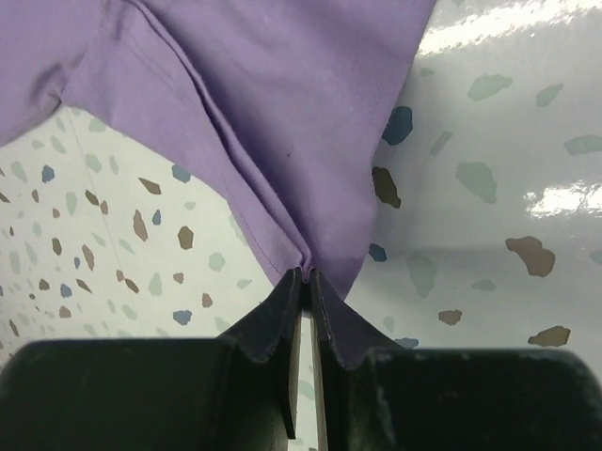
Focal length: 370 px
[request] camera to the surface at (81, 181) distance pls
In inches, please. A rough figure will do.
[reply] Around 10 inches
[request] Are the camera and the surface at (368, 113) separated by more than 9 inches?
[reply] No
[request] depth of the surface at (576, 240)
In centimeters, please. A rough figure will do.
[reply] Around 13 centimeters
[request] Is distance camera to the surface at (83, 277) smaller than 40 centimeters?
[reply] Yes
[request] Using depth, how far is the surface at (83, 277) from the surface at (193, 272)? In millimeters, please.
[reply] Around 124 millimeters
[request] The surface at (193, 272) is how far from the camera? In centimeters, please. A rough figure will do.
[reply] Around 23 centimeters
